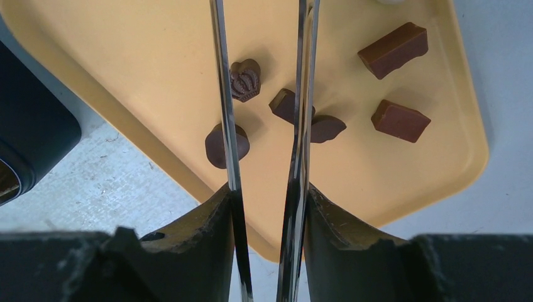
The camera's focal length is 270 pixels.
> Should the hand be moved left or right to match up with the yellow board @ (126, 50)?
For alignment with the yellow board @ (126, 50), the direction of travel is left.
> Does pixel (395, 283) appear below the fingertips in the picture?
Yes.
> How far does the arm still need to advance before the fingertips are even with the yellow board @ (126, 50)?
Looking down the gripper's axis, the fingertips are behind the yellow board @ (126, 50) by 7.8 centimeters.
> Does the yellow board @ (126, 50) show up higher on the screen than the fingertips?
Yes.
